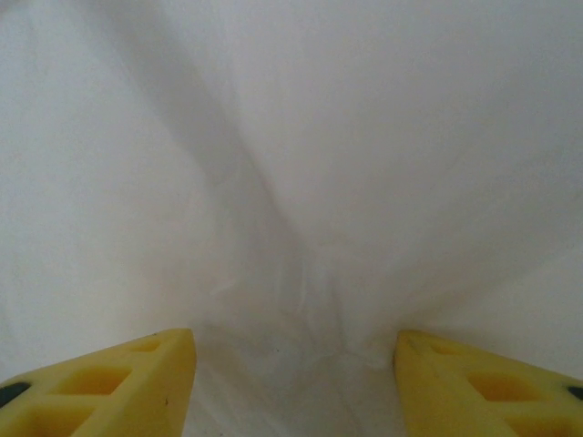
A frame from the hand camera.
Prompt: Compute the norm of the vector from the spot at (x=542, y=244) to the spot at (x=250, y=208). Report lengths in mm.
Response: Straight line: 64 mm.

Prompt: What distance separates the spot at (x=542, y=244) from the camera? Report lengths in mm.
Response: About 75 mm from the camera.

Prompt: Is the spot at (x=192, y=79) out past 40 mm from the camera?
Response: Yes

